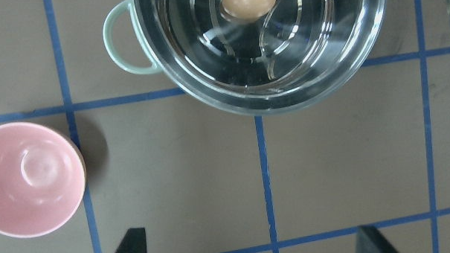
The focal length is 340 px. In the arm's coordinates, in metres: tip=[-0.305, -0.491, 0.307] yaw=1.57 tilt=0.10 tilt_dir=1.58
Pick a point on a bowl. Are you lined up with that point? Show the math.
Bowl: pixel (34, 173)
Spot straight below the gripper: (209, 131)
Error right in the image ~ -0.222 m
Error up in the image ~ -0.046 m
Image right, in the arm's axes = (cos(yaw), sin(yaw)) = (cos(1.57), sin(1.57)) = (0.001, 1.000)
Image up, in the arm's axes = (-sin(yaw), cos(yaw)) = (-1.000, 0.001)
Move = error right * image right + error up * image up = -0.222 * (0.001, 1.000) + (-0.046) * (-1.000, 0.001) = (0.046, -0.222) m
New position = tip + move = (-0.305, -0.491) + (0.046, -0.222) = (-0.259, -0.713) m
Length of the move = sqrt(0.046**2 + (-0.222)**2) = 0.227 m
Lined up (within 0.02 m)? 0.227 >= 0.02, so no
